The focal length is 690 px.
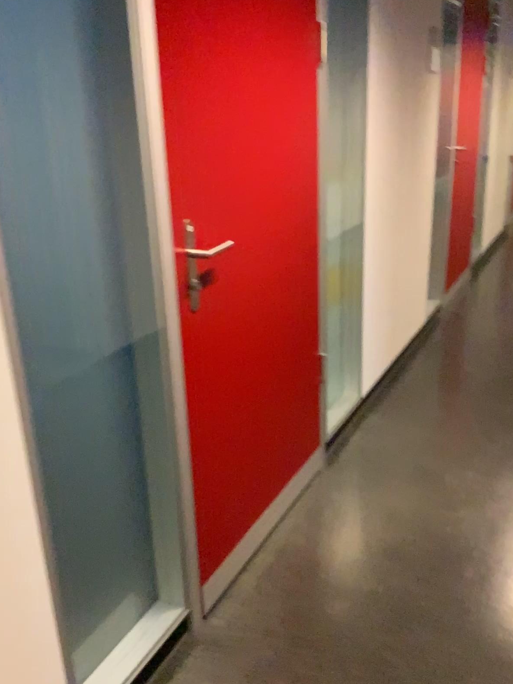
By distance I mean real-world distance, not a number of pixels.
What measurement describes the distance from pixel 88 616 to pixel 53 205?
97 centimetres

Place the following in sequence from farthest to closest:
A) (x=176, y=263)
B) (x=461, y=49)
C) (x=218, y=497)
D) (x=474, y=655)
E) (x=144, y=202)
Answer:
1. (x=461, y=49)
2. (x=218, y=497)
3. (x=474, y=655)
4. (x=176, y=263)
5. (x=144, y=202)

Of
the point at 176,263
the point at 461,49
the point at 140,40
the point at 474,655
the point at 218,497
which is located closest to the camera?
the point at 140,40

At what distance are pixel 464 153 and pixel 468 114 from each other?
0.86 ft

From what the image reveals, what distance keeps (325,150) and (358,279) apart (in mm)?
555

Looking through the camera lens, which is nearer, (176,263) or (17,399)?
(17,399)

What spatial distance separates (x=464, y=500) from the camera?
252cm

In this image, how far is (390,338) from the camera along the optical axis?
3.65 m

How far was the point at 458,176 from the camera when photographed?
4857 millimetres

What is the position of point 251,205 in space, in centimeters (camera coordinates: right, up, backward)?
(-2, 39, -200)

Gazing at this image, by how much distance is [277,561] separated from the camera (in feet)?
7.29

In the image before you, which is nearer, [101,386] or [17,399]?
[17,399]

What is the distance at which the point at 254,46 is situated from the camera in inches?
75.1

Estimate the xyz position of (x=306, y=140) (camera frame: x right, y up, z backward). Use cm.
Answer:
(17, 67, -232)

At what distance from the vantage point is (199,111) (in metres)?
1.69

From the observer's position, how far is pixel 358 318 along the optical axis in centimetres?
304

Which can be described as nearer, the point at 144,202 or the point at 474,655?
the point at 144,202

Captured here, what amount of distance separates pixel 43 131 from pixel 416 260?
293 cm

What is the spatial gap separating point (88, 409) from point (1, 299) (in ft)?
1.54

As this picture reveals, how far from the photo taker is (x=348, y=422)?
122 inches

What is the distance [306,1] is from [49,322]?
1.38 metres

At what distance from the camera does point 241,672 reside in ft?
5.89

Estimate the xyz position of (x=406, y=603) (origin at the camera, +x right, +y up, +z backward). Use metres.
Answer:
(0.44, -0.77, -2.01)
